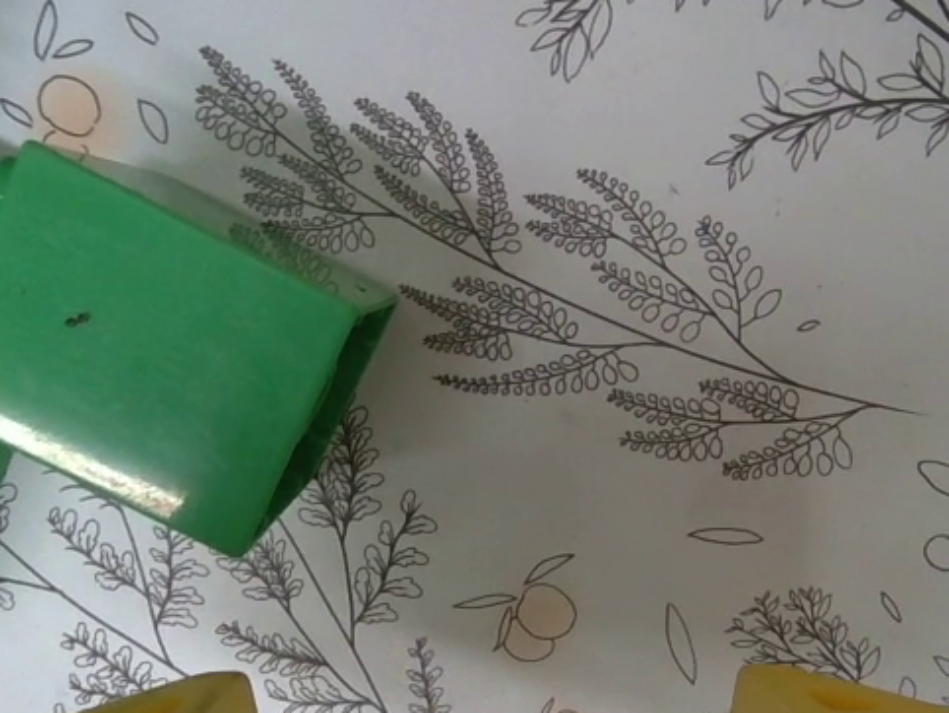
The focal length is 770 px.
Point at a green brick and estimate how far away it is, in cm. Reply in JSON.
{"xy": [146, 333], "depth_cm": 8.6}
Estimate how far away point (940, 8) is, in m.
0.101
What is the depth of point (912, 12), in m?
0.102
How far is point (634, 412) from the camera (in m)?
0.112
